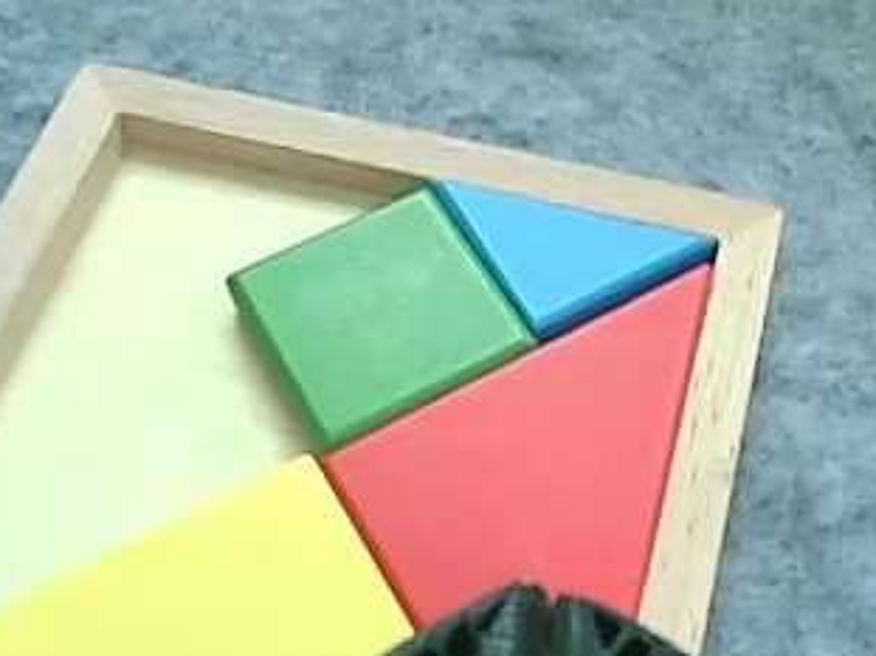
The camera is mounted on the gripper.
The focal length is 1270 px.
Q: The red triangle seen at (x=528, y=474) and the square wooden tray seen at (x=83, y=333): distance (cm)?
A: About 7 cm.
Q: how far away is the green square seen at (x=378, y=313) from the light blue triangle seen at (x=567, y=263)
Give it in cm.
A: It comes to 3 cm.
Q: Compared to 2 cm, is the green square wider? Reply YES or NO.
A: YES
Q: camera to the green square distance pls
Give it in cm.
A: It's about 19 cm away.
